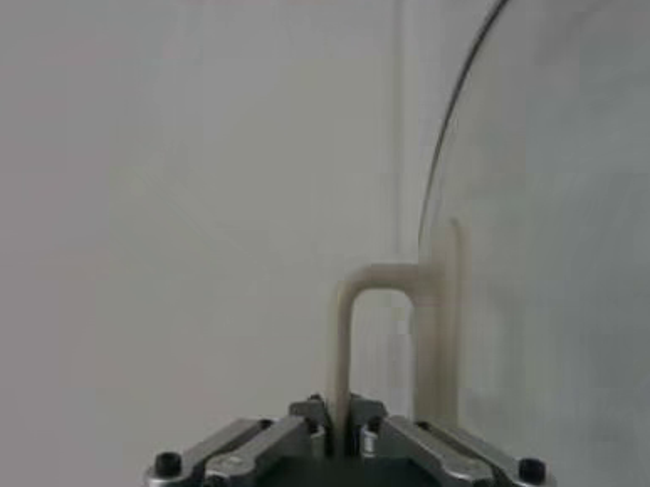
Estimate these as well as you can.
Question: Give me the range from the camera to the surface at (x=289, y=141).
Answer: Close to 58.5 centimeters.

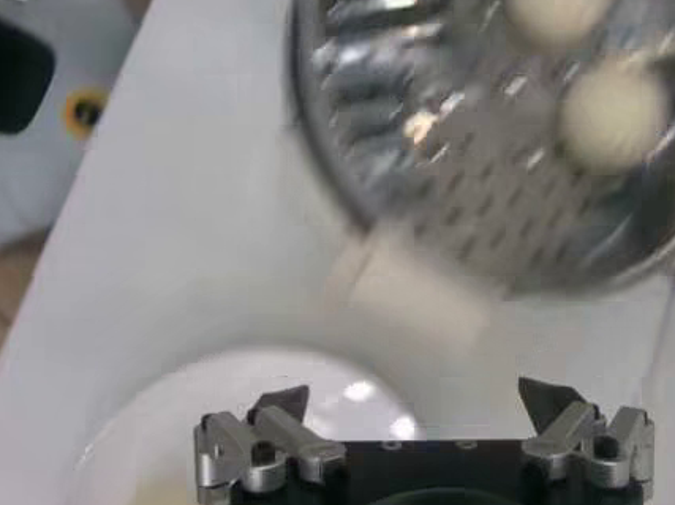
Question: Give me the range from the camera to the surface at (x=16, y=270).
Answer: Close to 110.2 centimeters.

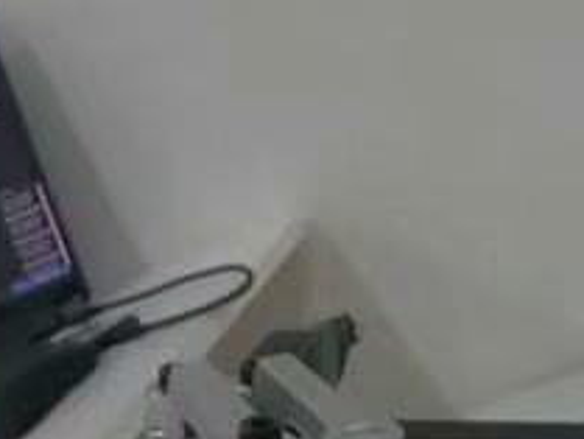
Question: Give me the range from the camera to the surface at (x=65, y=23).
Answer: Close to 78.8 centimeters.

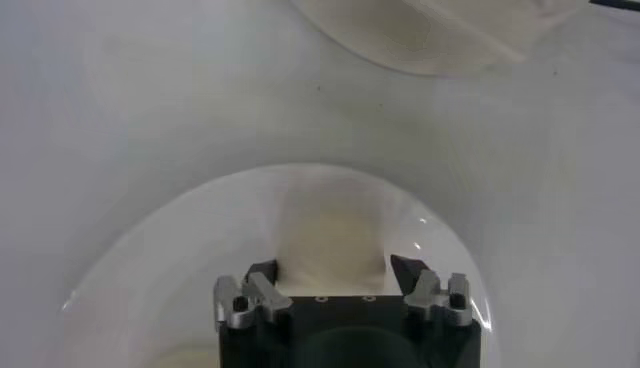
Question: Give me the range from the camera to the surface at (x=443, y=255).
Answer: Close to 24.8 centimeters.

